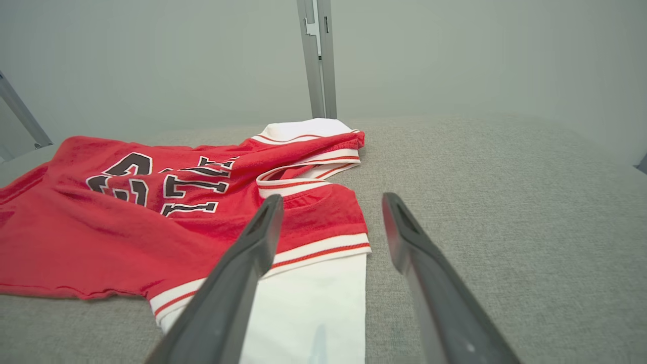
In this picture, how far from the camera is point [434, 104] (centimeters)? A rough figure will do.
around 70 centimeters
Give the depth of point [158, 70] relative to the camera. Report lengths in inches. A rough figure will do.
around 27 inches
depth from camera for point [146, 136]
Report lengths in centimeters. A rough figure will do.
around 46 centimeters
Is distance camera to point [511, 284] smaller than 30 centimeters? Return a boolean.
true
